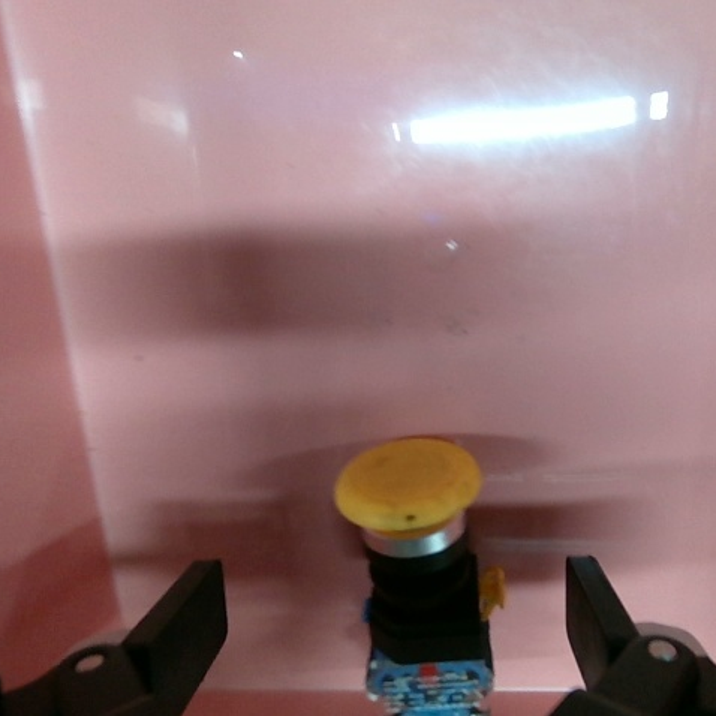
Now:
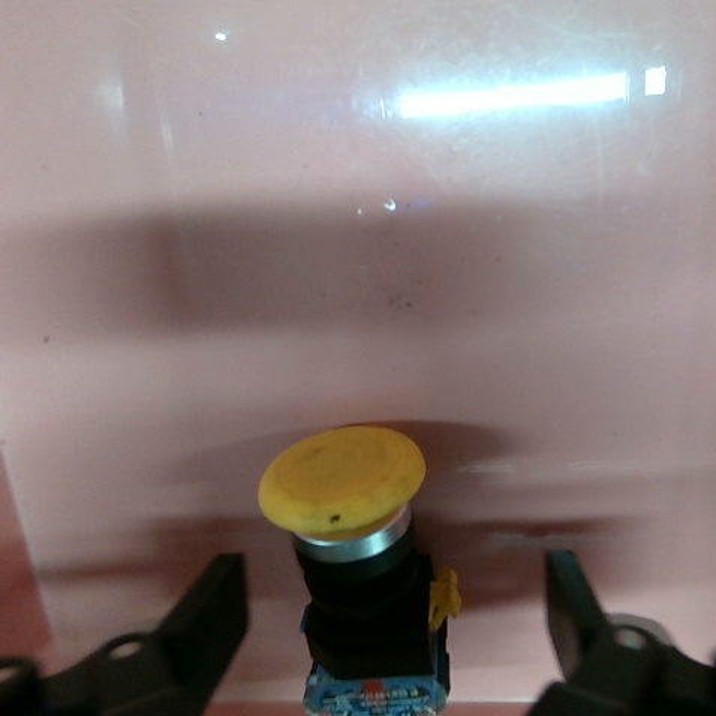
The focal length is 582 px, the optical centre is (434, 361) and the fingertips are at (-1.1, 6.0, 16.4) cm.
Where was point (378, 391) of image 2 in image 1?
[434, 408]
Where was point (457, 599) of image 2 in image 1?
[504, 593]
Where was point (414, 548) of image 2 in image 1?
[466, 548]
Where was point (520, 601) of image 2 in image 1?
[555, 597]
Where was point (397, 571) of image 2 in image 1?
[454, 567]
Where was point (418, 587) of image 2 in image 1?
[470, 583]
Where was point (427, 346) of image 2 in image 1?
[478, 367]
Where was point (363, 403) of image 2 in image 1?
[420, 419]
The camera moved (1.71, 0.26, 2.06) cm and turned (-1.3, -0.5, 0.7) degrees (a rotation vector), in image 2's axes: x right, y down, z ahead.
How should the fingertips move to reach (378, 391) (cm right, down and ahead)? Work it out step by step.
Same point in image 1: (434, 408)
Lens distortion: small
Corrected for the turn = (434, 408) rotated by (1.3, 0.5, -0.7) degrees = (440, 395)
Disparity in x = 440 − 378 = 62 px
Pixels from centre = 440 − 434 = 6 px
Depth = (focal length × move right − pixels from centre × move ahead) ÷ disparity = (582 × 1.71 − 6 × 2.06) ÷ 62 = (995.22 − 12.36) ÷ 62 = 982.86 ÷ 62 = 15.9 cm
Right of the camera = (x − centre x) × depth ÷ focal length = (378 − 434) × 15.9 ÷ 582 = -1.5 cm
Down from the camera = (y − centre y) × depth ÷ focal length = (391 − 361) × 15.9 ÷ 582 = 0.8 cm
Offset = (right, down, depth) − fingertips = (-1.5, 0.8, 15.9) − (-1.1, 6.0, 16.4) = (-0.4, -5.2, -0.5) cm
Between the fingers? no
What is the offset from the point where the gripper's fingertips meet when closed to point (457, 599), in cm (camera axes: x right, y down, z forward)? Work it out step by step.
Same point in image 1: (504, 593)
Lens distortion: small
Corrected for the turn = (504, 593) rotated by (1.3, 0.5, -0.7) degrees = (511, 577)
Disparity in x = 511 − 457 = 54 px
Pixels from centre = 511 − 434 = 77 px
Depth = (focal length × move right − pixels from centre × move ahead) ÷ disparity = (582 × 1.71 − 77 × 2.06) ÷ 54 = (995.22 − 158.62) ÷ 54 = 836.6 ÷ 54 = 15.5 cm
Right of the camera = (x − centre x) × depth ÷ focal length = (457 − 434) × 15.5 ÷ 582 = 0.6 cm
Down from the camera = (y − centre y) × depth ÷ focal length = (599 − 361) × 15.5 ÷ 582 = 6.3 cm
Offset = (right, down, depth) − fingertips = (0.6, 6.3, 15.5) − (-1.1, 6.0, 16.4) = (1.7, 0.3, -0.9) cm
Between the fingers? yes
